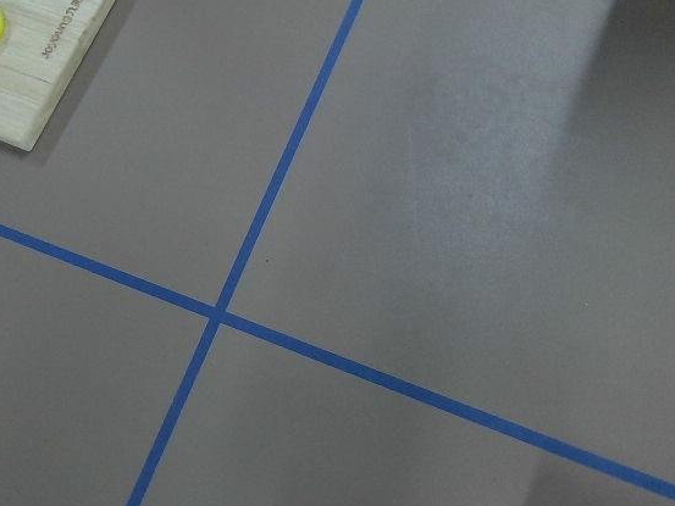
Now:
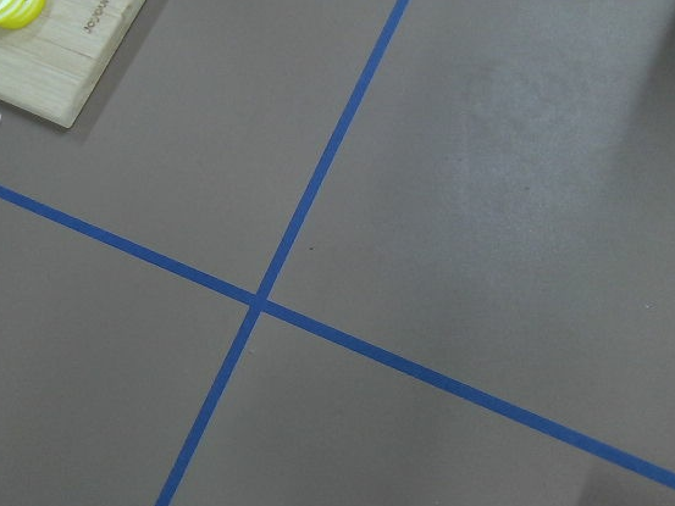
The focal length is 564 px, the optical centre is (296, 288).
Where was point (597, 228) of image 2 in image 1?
[538, 232]
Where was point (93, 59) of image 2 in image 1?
[51, 83]
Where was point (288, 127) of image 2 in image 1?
[242, 144]
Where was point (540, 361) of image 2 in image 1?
[487, 361]
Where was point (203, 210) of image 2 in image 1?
[162, 227]
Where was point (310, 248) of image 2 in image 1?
[266, 260]
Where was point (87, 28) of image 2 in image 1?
[44, 54]
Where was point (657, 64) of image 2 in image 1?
[589, 73]
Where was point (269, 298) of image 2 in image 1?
[228, 310]
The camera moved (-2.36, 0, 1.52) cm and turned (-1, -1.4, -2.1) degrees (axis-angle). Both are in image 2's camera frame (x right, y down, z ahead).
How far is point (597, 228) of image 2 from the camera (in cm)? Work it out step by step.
Same point in image 1: (538, 232)
Lens distortion: small
With the camera's turn undone = (538, 232) rotated by (1, 1.4, 2.1) degrees = (557, 231)
Disparity in x = 557 - 597 = -40 px
Pixels from centre = 557 - 296 = 261 px
Depth = (focal length × move right - pixels from centre × move ahead) / disparity = (564 × (-2.36) - 261 × 1.52) / (-40) = (-1331.04 - 396.72) / (-40) = -1727.76 / (-40) = 43.2 cm
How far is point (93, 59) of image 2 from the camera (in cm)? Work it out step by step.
Same point in image 1: (51, 83)
Lens distortion: small
With the camera's turn undone = (51, 83) rotated by (1, 1.4, 2.1) degrees = (73, 65)
Disparity in x = 73 - 93 = -20 px
Pixels from centre = 73 - 296 = -223 px
Depth = (focal length × move right - pixels from centre × move ahead) / disparity = (564 × (-2.36) - (-223) × 1.52) / (-20) = (-1331.04 - (-338.96)) / (-20) = -992.08 / (-20) = 49.6 cm
